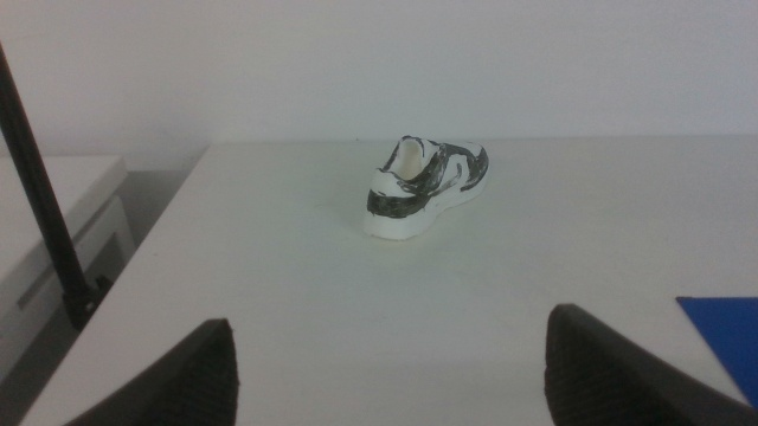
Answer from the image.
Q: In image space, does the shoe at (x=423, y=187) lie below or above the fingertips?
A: In the picture, the shoe at (x=423, y=187) is above the fingertips.
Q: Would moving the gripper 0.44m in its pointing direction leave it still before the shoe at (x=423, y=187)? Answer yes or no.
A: No.
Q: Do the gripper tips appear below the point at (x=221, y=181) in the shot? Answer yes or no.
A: Yes.
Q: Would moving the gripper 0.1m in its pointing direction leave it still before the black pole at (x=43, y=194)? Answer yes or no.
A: Yes.
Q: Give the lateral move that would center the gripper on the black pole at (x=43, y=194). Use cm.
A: 26.0cm left, roughly.
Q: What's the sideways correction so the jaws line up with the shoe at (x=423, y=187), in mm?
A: Just about 33mm right.
